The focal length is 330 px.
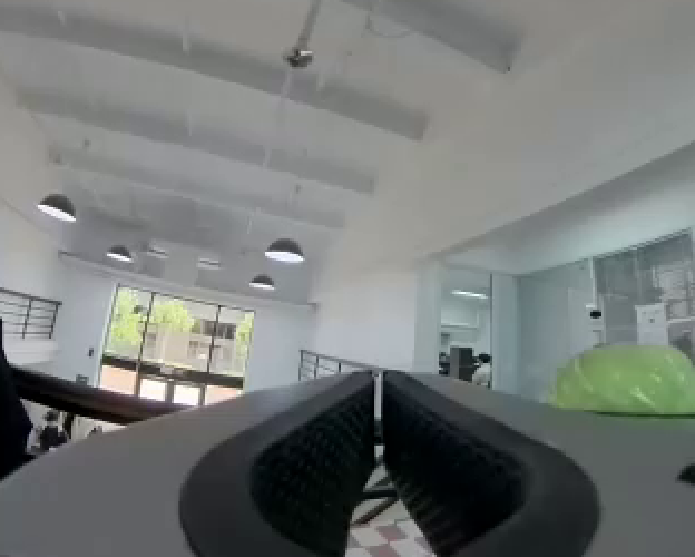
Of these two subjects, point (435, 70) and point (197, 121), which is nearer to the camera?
point (435, 70)

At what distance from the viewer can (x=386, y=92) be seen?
3.048 m

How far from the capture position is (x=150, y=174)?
4.750 meters

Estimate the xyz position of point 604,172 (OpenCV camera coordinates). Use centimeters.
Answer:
(147.5, -55.8, 154.8)

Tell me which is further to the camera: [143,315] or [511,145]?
[143,315]

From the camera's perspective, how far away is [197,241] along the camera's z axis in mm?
6605

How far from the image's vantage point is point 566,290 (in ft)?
12.272

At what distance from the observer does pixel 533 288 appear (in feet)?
13.814

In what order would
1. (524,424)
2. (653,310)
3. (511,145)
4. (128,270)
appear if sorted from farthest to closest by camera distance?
(128,270) > (653,310) > (511,145) > (524,424)

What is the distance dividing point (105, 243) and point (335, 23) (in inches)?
245.99

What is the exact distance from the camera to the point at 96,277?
6235 millimetres

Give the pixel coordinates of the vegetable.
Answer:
(640, 379)

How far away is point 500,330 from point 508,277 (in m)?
0.747

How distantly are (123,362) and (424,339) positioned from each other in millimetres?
6121

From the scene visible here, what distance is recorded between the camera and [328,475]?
0.088 m

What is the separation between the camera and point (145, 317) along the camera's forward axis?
6554 mm

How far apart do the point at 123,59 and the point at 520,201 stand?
4012mm

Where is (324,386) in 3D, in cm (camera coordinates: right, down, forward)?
(-0.7, 3.2, 10.0)
